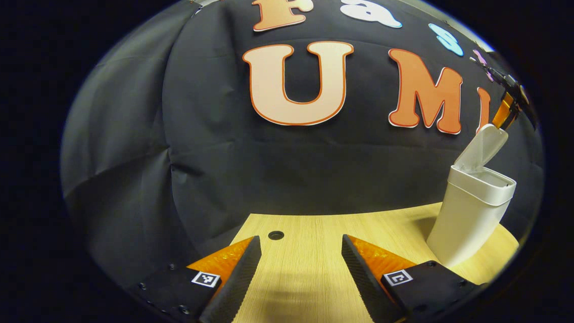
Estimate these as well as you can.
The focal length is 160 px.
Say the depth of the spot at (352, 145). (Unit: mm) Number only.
453
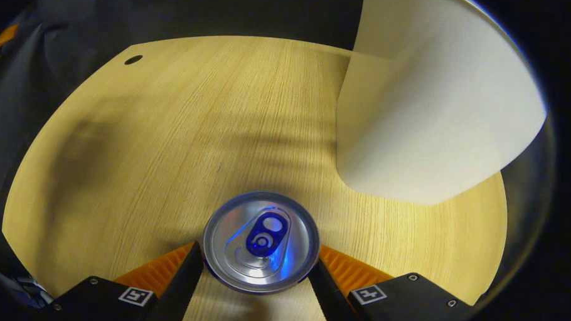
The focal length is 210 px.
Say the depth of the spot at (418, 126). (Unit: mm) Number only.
118
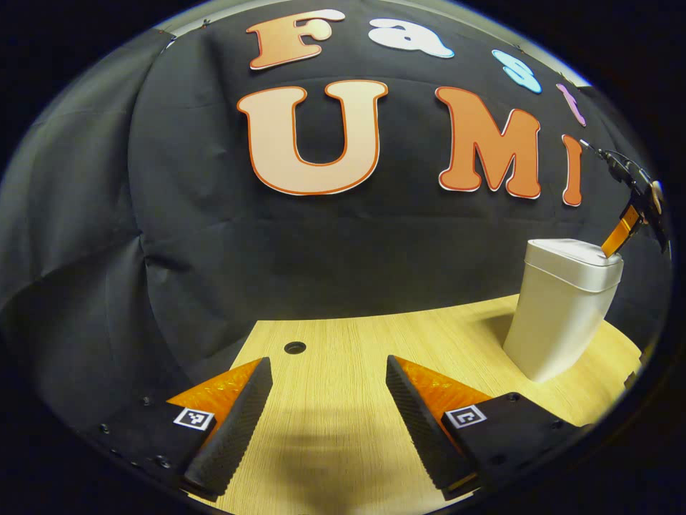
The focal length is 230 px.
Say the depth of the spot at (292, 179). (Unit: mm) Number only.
447
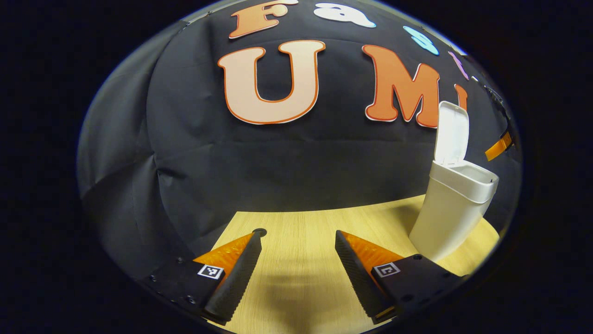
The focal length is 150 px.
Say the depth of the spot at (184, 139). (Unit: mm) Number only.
388
